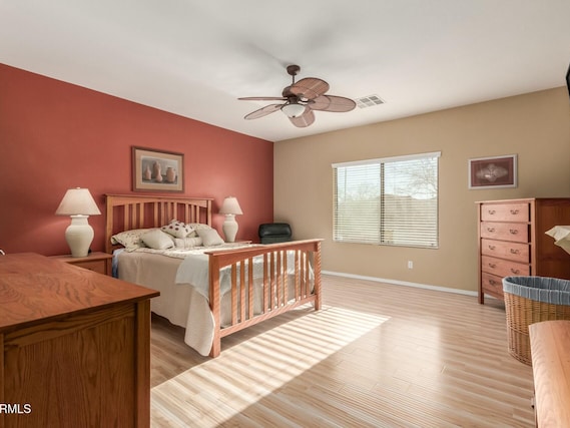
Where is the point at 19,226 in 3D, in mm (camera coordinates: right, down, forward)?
(-2605, 118, 2989)

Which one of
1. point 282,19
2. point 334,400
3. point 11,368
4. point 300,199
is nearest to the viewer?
point 11,368

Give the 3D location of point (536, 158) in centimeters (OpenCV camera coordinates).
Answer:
(294, -65, 366)

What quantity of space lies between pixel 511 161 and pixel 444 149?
2.55 ft

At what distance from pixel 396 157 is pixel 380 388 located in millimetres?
3494

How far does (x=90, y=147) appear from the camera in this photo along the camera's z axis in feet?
11.5

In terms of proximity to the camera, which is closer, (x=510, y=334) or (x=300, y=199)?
(x=510, y=334)

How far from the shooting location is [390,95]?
12.2 ft

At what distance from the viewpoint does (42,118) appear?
3.12 m

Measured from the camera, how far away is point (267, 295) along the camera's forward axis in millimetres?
2879

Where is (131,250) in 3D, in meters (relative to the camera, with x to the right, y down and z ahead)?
(-1.71, 0.40, 3.42)

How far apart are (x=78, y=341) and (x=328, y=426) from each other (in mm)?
1307

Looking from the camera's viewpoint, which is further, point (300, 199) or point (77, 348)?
point (300, 199)

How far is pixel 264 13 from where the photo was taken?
217cm

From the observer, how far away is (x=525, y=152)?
372 cm

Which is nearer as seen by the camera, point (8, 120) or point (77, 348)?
point (77, 348)

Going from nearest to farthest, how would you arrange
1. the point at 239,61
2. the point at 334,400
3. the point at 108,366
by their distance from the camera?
the point at 108,366, the point at 334,400, the point at 239,61

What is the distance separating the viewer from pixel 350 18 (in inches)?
87.9

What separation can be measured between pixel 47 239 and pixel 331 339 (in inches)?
120

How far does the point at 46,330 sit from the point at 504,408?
2.24m

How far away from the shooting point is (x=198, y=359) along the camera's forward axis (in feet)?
7.66

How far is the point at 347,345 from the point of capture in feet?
8.43

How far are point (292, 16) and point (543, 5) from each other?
1.70m
